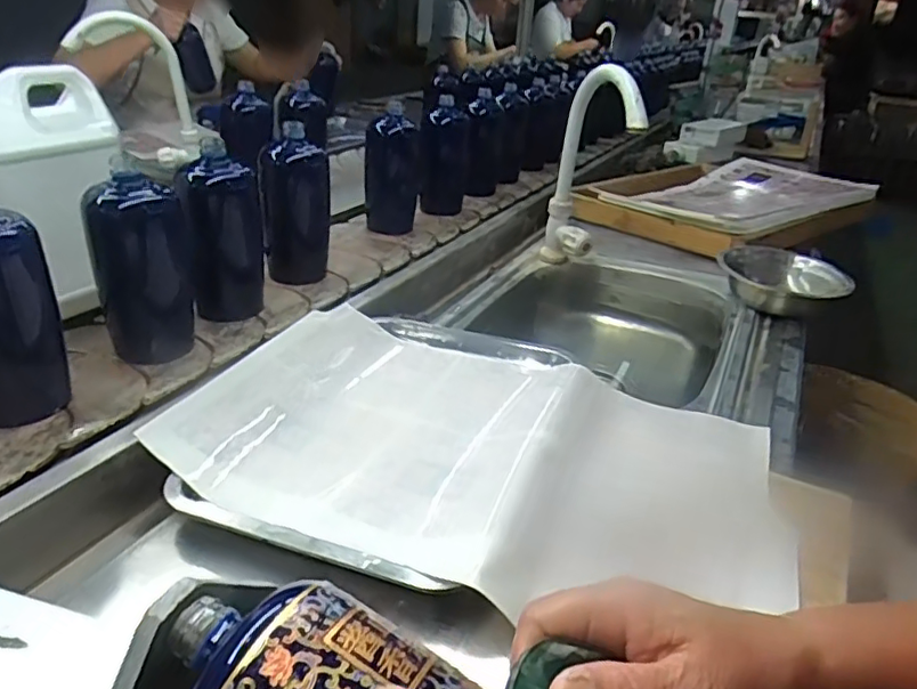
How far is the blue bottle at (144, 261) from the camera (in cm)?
62.6
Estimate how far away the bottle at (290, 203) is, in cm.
82.4
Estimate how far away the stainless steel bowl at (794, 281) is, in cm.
86.7
